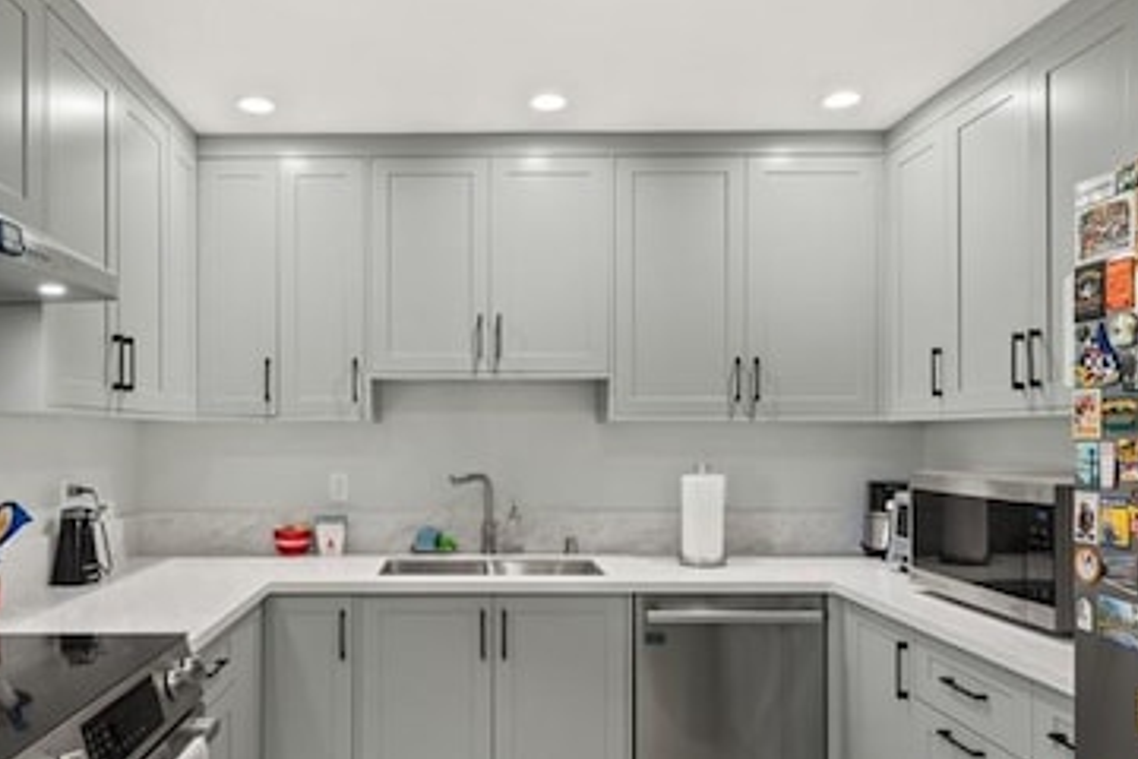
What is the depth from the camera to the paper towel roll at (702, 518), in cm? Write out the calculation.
Edges: (702, 470), (702, 567)
Physical span across the view ≈ 34.2 cm
Span in the image = 567 - 470 = 97 px
Focal length ≈ 950 px
Depth = focal length × physical span / span in the image = 950 × 34.2 / 97 = 334.9 cm
